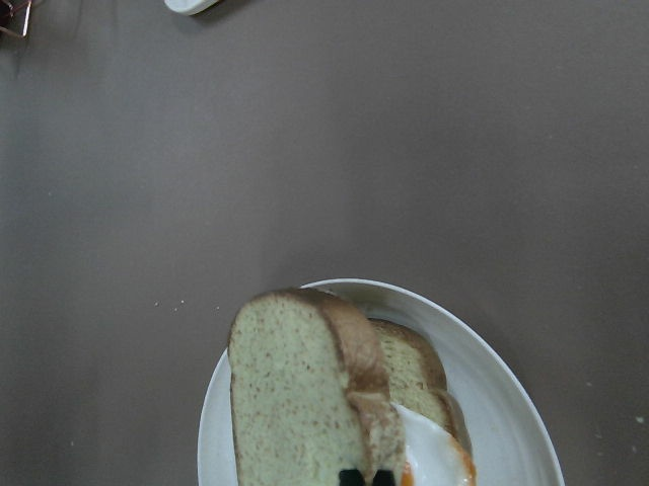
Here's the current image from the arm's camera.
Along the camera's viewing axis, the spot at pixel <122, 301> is 38 centimeters out.
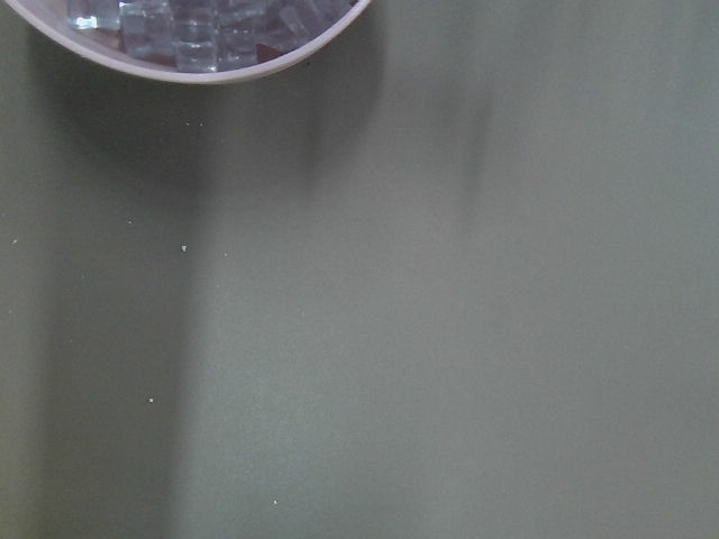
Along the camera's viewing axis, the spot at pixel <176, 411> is 33 centimeters out.
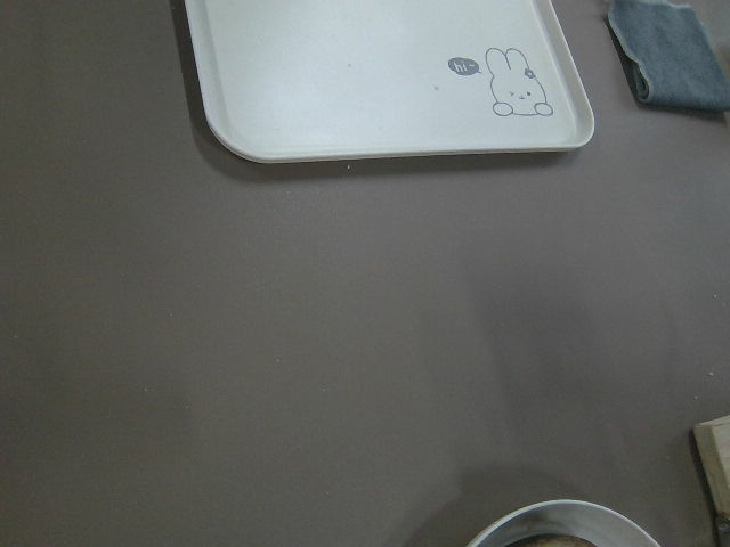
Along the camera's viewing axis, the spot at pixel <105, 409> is 26 centimeters out.
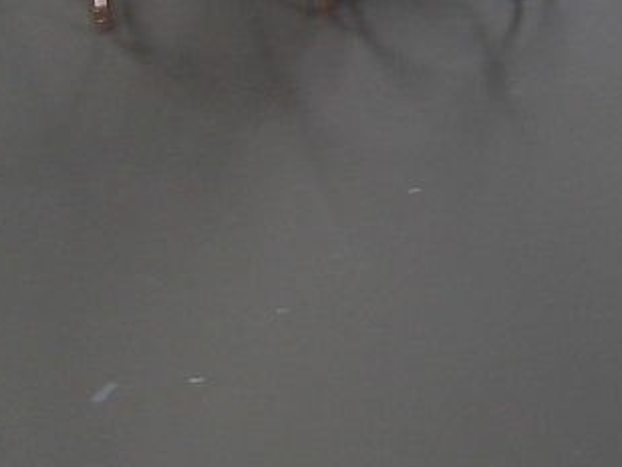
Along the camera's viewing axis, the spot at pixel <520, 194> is 38 centimeters out.
